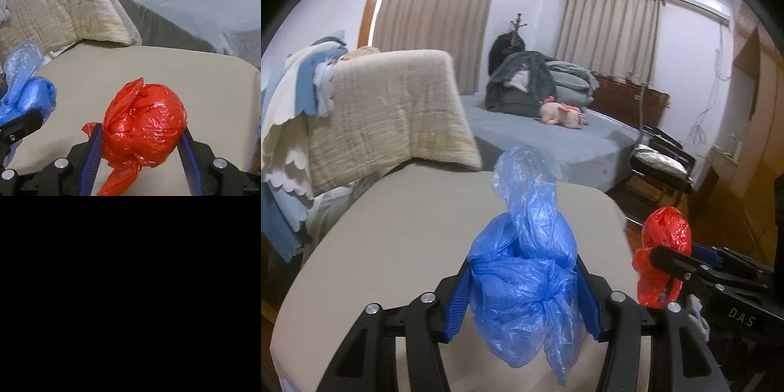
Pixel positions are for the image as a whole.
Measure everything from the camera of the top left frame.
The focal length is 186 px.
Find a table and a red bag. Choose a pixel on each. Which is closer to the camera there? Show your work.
Table: at (170, 72), depth: about 40.2 cm
Red bag: at (145, 124), depth: about 11.0 cm
Comparison: 11.0 < 40.2
Closer: red bag
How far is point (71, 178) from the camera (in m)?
0.071
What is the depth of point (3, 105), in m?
0.149
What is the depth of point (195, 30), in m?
0.691
